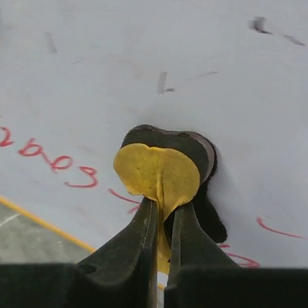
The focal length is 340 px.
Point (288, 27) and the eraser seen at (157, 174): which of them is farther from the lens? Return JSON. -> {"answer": "eraser seen at (157, 174)"}
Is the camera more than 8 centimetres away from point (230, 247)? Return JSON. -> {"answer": true}
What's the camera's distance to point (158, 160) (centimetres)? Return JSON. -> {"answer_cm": 12.4}
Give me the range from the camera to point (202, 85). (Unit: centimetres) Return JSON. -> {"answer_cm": 12.2}
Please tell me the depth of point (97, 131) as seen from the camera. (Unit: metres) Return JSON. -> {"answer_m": 0.155}
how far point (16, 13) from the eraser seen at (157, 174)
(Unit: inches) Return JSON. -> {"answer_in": 3.1}
